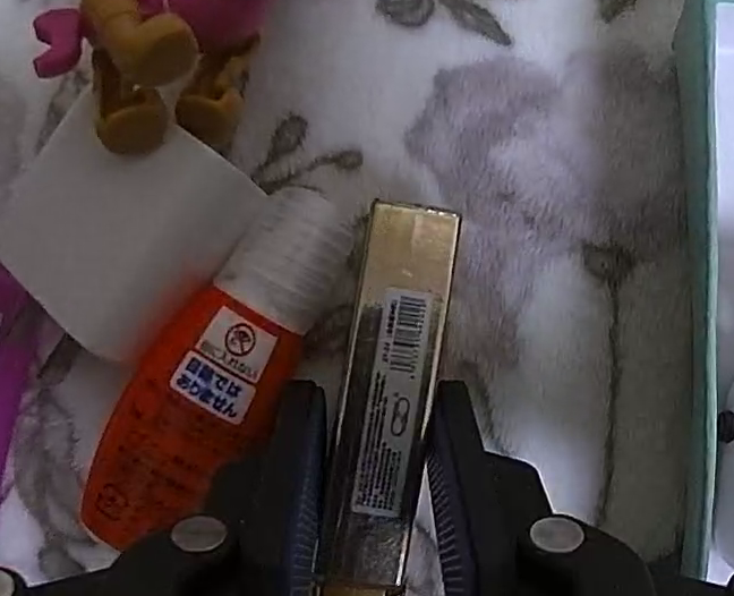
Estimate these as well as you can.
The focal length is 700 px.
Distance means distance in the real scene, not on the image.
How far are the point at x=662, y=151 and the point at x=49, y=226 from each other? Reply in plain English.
About 120 mm.
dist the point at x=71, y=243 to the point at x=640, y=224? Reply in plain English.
It's about 107 mm.
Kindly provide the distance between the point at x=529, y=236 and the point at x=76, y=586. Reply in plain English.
The distance is about 99 mm.
